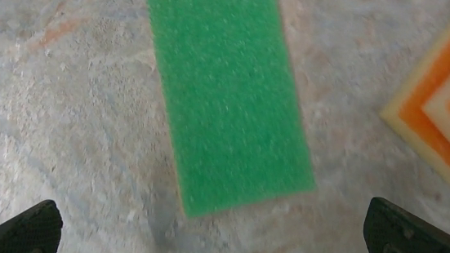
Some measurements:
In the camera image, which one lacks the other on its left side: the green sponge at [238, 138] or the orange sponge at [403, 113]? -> the green sponge
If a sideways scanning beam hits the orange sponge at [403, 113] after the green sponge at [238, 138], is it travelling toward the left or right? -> right
